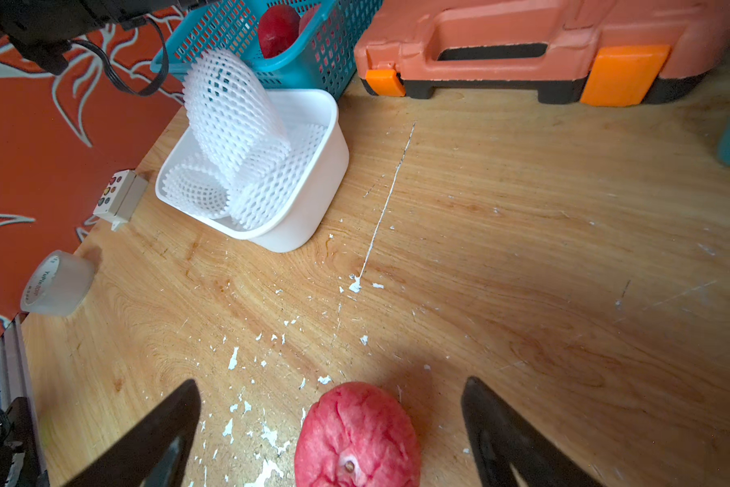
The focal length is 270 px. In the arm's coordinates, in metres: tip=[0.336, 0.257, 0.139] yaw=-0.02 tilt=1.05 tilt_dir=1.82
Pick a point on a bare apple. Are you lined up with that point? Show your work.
Bare apple: at (356, 436)
Spot straight below the gripper: (390, 399)
Offset right in the picture ~ -0.016 m
Offset up in the picture ~ -0.015 m
Picture right, in the arm's axes = (cos(yaw), sin(yaw)) = (cos(-0.02), sin(-0.02)) = (1.000, -0.020)
Picture up, in the arm's axes = (-sin(yaw), cos(yaw)) = (0.020, 1.000)
Move = offset right * picture right + offset up * picture up = -0.016 * (1.000, -0.020) + (-0.015) * (0.020, 1.000) = (-0.016, -0.015) m
New position = tip + move = (0.336, 0.257) + (-0.016, -0.015) = (0.320, 0.242) m
Length of the move = sqrt((-0.016)**2 + (-0.015)**2) = 0.022 m
Lined up (within 0.02 m)? 0.022 >= 0.02, so no
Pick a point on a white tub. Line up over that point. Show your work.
White tub: at (322, 177)
Spot straight below the gripper: (390, 399)
Offset right in the picture ~ -0.050 m
Offset up in the picture ~ 0.174 m
Picture right, in the arm's axes = (cos(yaw), sin(yaw)) = (cos(-0.02), sin(-0.02)) = (1.000, -0.020)
Picture up, in the arm's axes = (-sin(yaw), cos(yaw)) = (0.020, 1.000)
Move = offset right * picture right + offset up * picture up = -0.050 * (1.000, -0.020) + 0.174 * (0.020, 1.000) = (-0.047, 0.175) m
New position = tip + move = (0.336, 0.257) + (-0.047, 0.175) = (0.289, 0.432) m
Length of the move = sqrt((-0.047)**2 + 0.175**2) = 0.181 m
Lined up already (within 0.02 m)? 0.181 >= 0.02, so no
